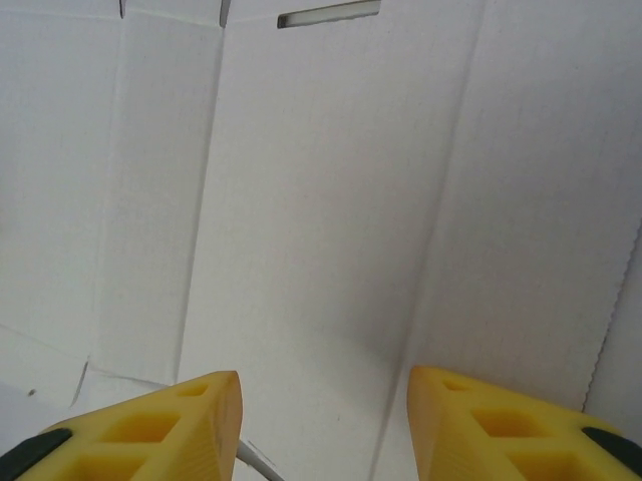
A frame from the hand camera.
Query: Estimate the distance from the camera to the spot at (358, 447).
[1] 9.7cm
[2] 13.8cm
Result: [1]
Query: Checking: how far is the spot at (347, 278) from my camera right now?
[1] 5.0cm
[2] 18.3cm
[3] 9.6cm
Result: [3]
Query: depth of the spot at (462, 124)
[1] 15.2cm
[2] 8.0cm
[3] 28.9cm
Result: [2]
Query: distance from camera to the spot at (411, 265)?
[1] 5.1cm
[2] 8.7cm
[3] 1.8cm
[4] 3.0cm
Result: [2]
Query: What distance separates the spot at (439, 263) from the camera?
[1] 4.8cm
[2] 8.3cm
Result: [2]
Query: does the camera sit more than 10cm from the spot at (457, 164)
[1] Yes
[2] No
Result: [2]
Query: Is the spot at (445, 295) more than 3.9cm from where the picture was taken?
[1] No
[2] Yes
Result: [2]
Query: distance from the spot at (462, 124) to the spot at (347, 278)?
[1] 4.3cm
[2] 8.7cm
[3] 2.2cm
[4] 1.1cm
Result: [1]
